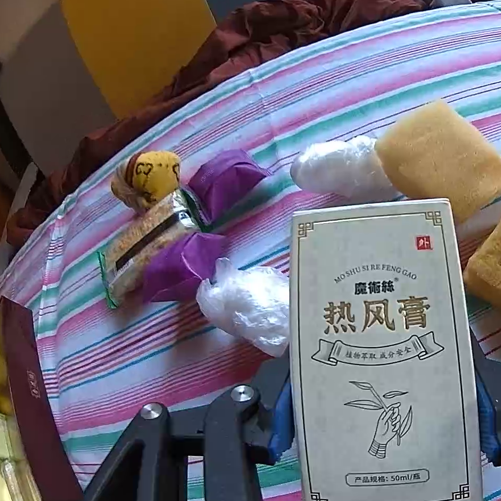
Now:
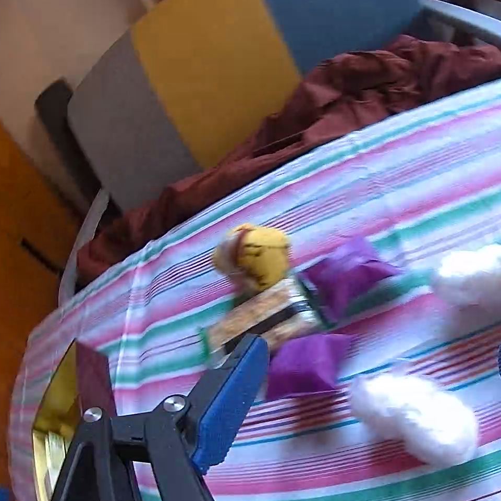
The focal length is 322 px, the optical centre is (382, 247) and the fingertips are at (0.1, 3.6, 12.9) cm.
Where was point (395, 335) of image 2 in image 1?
[265, 233]
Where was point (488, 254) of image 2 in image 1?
[349, 143]
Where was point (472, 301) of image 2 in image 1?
[332, 189]
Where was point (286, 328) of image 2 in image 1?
[167, 236]
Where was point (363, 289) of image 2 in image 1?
[239, 193]
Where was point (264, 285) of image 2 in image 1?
[153, 201]
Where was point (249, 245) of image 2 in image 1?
[140, 164]
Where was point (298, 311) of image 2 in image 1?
[178, 219]
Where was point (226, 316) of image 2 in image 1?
[120, 237]
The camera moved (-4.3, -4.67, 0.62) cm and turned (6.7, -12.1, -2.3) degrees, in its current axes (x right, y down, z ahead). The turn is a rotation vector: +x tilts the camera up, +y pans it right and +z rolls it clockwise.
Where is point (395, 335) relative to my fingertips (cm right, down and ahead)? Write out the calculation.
Same point in image 1: (265, 233)
Lens distortion: small
With the camera's turn undone = (265, 233) rotated by (-6.7, 12.1, 2.3) degrees = (337, 267)
Disparity in y = 267 - 335 = -68 px
Pixels from centre = 267 - 247 = 20 px
Depth = (focal length · move down - pixels from centre · move ahead) / disparity = (322 · (-4.67) - 20 · 0.62) / (-68) = (-1503.74 - 12.4) / (-68) = -1516.14 / (-68) = 22.3 cm
Right of the camera = (x - centre x) · depth / focal length = (395 - 382) · 22.3 / 322 = 0.9 cm
Down from the camera = (y - centre y) · depth / focal length = (335 - 247) · 22.3 / 322 = 6.1 cm
From the fingertips = (right, down, depth) - fingertips = (0.9, 6.1, 22.3) - (0.1, 3.6, 12.9) = (0.8, 2.5, 9.4) cm
Between the fingers? no
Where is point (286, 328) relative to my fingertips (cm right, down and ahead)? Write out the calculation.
Same point in image 1: (167, 236)
Lens distortion: too large to triangulate
Estimated depth ≈ 21.7 cm
Right of the camera ≈ -6.9 cm
Down from the camera ≈ 5.8 cm
From the fingertips = (right, down, depth) - fingertips = (-6.9, 5.8, 21.7) - (0.1, 3.6, 12.9) = (-7.0, 2.2, 8.8) cm
Between the fingers? no
